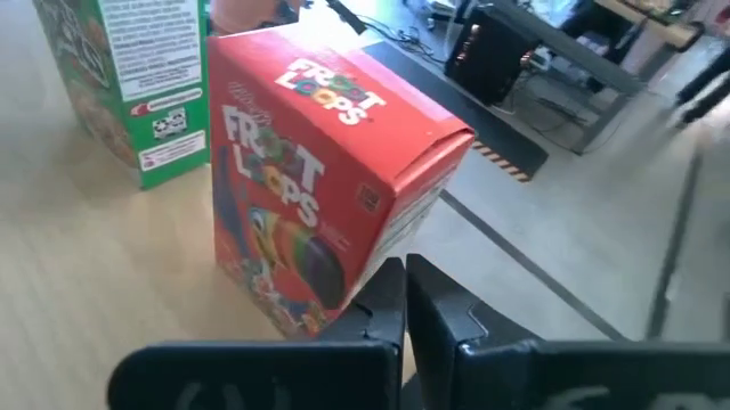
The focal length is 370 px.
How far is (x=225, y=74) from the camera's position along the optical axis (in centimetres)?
10.5

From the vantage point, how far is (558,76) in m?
2.970

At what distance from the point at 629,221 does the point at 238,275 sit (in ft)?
8.191

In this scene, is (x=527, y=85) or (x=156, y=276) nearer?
(x=156, y=276)

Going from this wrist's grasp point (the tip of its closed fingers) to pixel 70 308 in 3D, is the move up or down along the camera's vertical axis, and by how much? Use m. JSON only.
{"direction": "down", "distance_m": 0.025}

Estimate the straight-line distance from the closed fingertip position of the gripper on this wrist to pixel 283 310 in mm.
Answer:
74

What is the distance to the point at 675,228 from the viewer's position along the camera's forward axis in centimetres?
222.6

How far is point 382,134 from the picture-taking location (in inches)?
3.65

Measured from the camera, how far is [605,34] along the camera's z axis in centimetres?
283.2

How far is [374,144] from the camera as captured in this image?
89 millimetres

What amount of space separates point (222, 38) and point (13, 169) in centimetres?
16.7

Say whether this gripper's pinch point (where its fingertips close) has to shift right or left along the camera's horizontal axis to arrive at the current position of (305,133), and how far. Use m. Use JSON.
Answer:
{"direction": "left", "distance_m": 0.027}

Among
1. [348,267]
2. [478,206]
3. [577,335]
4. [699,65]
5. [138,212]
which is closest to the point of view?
[348,267]

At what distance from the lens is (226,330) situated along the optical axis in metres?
0.167

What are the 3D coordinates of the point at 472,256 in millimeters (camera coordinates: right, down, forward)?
(438, 222, 1606)

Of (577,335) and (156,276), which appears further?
(577,335)

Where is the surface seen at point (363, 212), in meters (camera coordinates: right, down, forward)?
(-0.002, 0.002, 0.092)

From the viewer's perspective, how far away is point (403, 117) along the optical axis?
3.93 inches

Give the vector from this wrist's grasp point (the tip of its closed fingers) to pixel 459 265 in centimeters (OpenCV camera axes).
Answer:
(35.5, 23.3, 144.2)

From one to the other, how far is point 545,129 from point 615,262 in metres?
1.116

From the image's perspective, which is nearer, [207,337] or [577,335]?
[207,337]

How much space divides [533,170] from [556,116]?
2.802 feet

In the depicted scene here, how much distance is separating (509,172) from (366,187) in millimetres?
2180

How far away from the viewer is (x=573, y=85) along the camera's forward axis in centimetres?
303.2

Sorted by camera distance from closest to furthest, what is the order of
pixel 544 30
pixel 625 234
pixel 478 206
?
pixel 478 206, pixel 625 234, pixel 544 30

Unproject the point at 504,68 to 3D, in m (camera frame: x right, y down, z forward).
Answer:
(0.869, -0.895, 2.416)

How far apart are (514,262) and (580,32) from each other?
2.206 meters
